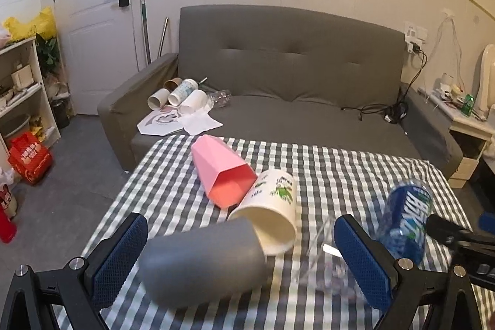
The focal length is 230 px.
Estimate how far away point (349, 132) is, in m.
0.840
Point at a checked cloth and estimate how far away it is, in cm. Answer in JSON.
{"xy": [284, 328], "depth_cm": 16.2}
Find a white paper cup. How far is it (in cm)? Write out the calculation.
Location: (157, 100)
Opposite edges: (148, 107), (169, 92)
Apparent span = sqrt((169 - 148)^2 + (107 - 92)^2) = 26 px
True span: about 11.4 cm
Depth = focal length * true span / apparent span = 230 * 11.4 / 26 = 100.8 cm
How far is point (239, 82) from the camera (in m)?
1.072
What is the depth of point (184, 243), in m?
0.171
